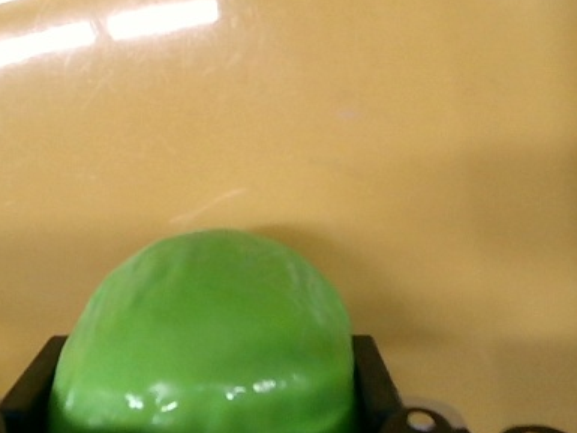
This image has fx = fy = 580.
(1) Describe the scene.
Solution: A glossy green rounded object sits at the bottom of the view, with black gripper parts on either side of it. Behind it is a smooth, yellowish-tan surface with bright light reflections in the upper left.
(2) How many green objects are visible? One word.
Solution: One
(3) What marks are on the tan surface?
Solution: It has faint, light scratches and scuffs.
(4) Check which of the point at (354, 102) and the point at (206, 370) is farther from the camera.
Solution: My answer is the point at (354, 102).
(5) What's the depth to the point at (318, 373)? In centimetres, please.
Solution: Approximately 12.9 centimetres.
